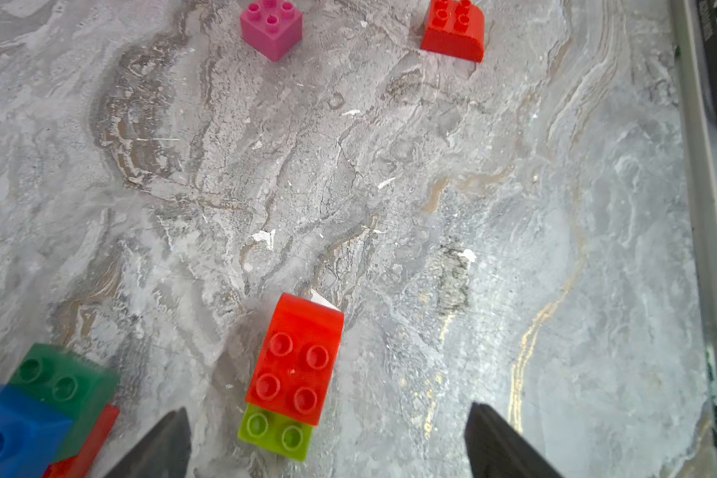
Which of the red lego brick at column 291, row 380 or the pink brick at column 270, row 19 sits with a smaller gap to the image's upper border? The pink brick.
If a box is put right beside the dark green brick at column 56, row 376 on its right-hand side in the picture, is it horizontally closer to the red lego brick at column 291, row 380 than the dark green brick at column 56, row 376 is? Yes.
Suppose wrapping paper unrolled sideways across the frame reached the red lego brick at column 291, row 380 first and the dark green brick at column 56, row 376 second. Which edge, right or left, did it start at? Right.
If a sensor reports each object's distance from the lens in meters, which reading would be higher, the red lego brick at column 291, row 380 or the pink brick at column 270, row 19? The pink brick.
